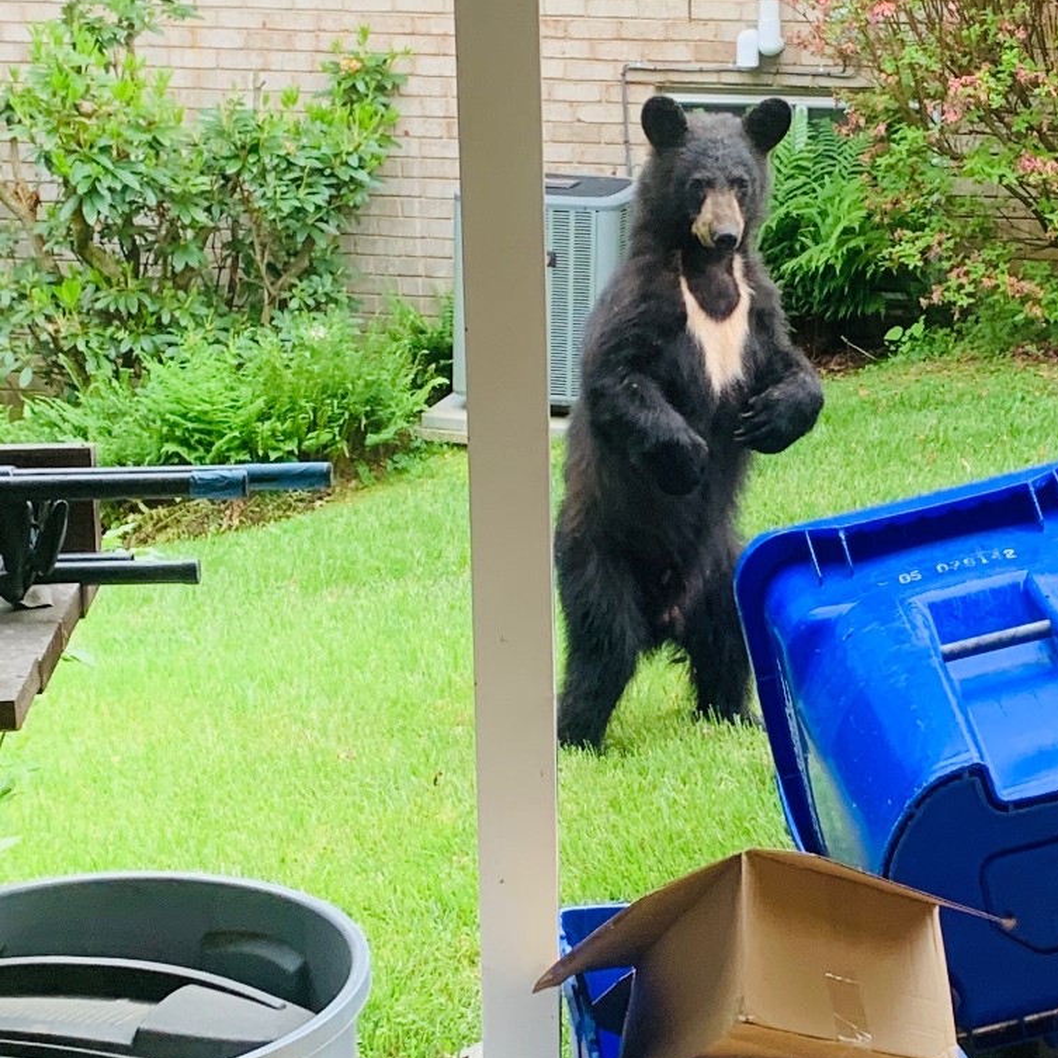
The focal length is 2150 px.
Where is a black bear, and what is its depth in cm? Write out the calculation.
Pixel: (676, 418)
Edge pixels: (596, 746), (722, 118)
Size in pixels = sqrt((722 - 596)^2 + (746 - 118)^2) = 641 px
True size ≈ 140.7 cm
Distance from the camera = focal length * true size / size in pixels = 2150 * 140.7 / 641 = 471.9 cm
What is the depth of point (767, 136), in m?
4.61
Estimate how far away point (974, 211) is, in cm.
476.4
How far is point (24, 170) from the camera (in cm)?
483.0
